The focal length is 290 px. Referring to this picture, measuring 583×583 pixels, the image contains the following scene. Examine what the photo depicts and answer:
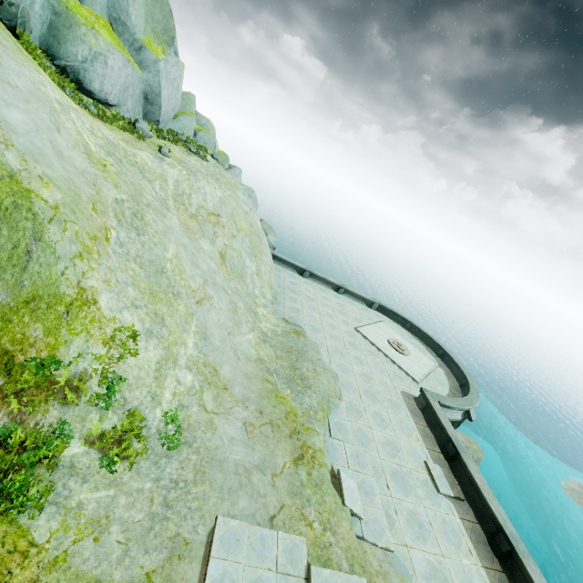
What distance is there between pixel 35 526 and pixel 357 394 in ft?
41.8

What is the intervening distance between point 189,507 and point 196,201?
13.3 metres

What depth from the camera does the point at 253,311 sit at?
627 inches

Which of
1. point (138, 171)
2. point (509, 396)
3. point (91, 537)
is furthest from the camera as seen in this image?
point (509, 396)

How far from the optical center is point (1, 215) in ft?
19.8

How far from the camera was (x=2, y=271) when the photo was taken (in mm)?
6219

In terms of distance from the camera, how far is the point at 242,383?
11.0m

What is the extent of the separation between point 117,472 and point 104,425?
1154 millimetres

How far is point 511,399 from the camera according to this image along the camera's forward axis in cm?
7712

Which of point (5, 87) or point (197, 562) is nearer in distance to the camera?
point (197, 562)

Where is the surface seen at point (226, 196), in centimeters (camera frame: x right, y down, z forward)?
(-420, -614, 1881)

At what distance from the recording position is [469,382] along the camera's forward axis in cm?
2145

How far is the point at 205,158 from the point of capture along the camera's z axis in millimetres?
20188

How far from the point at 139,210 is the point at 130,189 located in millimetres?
1073

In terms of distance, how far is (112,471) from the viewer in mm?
6633

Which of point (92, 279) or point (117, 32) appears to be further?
point (117, 32)

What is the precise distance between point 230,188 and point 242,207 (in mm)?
1670

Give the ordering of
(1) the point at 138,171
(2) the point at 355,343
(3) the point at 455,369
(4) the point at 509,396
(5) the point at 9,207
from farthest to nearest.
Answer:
(4) the point at 509,396, (3) the point at 455,369, (2) the point at 355,343, (1) the point at 138,171, (5) the point at 9,207

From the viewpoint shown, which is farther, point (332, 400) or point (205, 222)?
point (205, 222)

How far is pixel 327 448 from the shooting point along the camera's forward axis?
11008mm

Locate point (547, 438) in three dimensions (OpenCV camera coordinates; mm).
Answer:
(58237, 33530, 66438)

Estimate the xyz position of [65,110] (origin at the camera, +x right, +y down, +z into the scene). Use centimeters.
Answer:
(-727, -581, 937)

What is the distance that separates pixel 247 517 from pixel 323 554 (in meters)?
2.19
